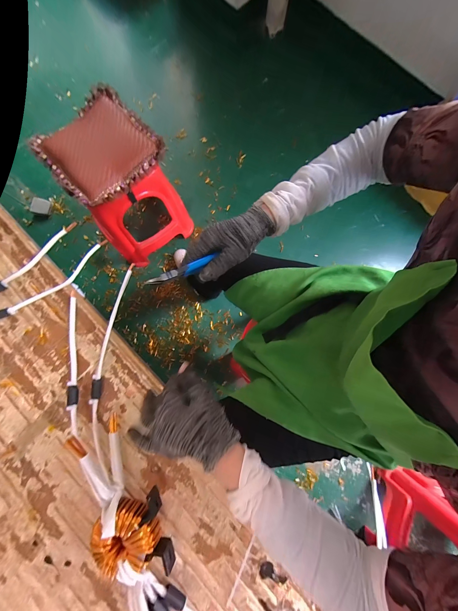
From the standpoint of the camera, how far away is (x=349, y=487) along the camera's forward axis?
3.374 ft

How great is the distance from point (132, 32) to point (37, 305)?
1.986 metres

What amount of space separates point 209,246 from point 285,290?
0.275 m

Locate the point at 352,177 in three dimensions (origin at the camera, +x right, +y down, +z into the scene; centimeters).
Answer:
(17.9, -18.5, 34.0)

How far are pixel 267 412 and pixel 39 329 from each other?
44.2 cm

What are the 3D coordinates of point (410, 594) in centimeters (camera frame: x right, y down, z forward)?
(15.3, 24.5, 19.9)

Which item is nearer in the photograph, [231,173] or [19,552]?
[19,552]

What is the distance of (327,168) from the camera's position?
1.069ft

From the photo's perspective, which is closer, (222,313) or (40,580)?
(40,580)

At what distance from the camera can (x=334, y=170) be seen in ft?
1.073

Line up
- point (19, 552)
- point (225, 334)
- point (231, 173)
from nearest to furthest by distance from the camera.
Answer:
point (19, 552), point (225, 334), point (231, 173)

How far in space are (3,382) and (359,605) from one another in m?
0.559

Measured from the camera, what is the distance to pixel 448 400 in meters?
0.207

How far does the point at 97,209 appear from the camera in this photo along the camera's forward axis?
2.589 feet

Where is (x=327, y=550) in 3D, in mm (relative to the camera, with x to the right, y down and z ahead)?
(104, 257, 248)

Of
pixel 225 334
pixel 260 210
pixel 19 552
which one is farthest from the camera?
pixel 225 334

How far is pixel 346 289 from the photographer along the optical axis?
0.459 metres

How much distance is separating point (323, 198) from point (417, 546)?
1447mm

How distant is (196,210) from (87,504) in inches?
46.05

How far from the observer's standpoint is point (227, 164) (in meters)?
1.285

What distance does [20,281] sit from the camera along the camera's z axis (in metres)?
0.431

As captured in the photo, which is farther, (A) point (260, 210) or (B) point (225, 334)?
(B) point (225, 334)

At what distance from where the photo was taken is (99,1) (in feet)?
4.526
